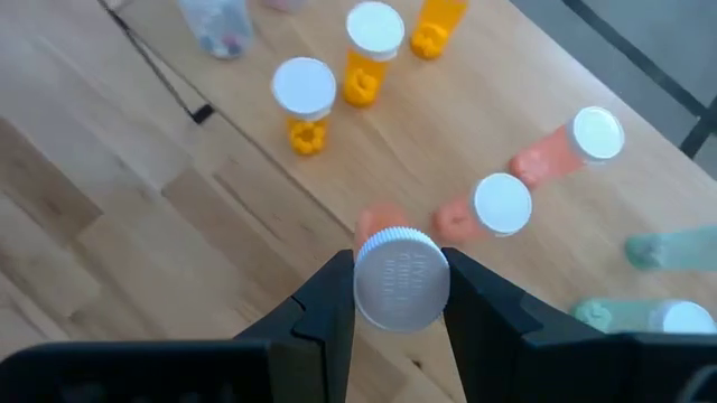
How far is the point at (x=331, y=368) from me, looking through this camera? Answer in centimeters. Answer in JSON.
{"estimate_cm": 6.8}
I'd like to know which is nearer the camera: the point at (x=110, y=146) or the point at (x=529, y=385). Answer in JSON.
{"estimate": "point at (x=529, y=385)"}
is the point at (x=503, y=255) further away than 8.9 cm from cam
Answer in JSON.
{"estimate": true}
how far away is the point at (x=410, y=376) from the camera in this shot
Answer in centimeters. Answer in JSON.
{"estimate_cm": 32.6}
